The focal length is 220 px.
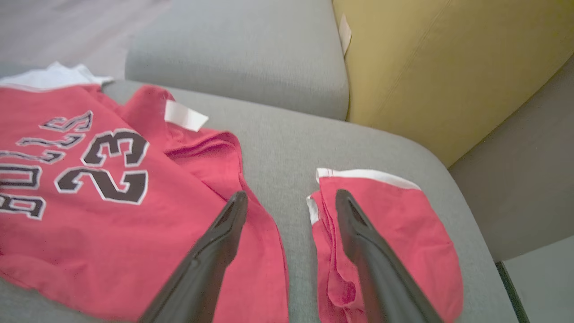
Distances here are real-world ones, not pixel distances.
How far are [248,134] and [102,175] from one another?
175 millimetres

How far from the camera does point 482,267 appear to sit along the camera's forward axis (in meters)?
0.260

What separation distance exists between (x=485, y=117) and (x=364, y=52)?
0.319 meters

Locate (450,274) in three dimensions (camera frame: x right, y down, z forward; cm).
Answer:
(16.4, 9.6, 21.8)

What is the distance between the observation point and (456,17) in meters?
0.333

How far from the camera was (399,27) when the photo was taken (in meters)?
0.415

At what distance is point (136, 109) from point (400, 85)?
454 millimetres

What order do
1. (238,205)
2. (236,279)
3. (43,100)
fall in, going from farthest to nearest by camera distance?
(43,100) → (236,279) → (238,205)

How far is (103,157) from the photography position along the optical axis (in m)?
0.237

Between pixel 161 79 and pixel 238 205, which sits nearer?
pixel 238 205

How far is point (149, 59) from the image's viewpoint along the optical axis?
483 mm

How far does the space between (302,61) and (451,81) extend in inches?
12.72

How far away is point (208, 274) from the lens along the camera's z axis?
68 mm

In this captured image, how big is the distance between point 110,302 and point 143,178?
0.114 m

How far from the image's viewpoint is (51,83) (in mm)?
309

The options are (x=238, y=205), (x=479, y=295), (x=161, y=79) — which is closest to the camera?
(x=238, y=205)

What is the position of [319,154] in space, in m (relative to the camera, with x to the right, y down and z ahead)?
(0.047, -0.037, 0.324)

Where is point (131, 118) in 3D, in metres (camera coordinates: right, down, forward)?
(-0.182, -0.072, 0.254)

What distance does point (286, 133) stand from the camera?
1.116ft

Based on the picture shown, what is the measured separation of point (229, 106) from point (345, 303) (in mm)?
315

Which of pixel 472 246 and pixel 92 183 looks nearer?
pixel 92 183

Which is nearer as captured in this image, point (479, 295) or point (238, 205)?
point (238, 205)

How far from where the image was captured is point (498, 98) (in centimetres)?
41.9
